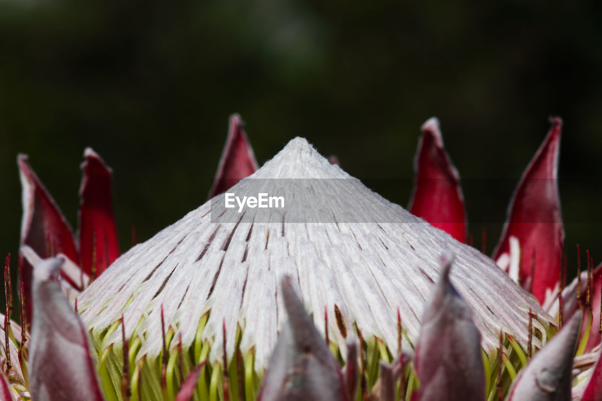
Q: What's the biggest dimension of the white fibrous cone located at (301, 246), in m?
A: 0.073m.
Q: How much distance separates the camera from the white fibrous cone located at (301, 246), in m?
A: 0.148m.
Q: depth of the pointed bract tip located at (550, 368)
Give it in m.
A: 0.126m.
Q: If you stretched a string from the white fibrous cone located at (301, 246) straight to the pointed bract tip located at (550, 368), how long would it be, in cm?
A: 4.4cm.
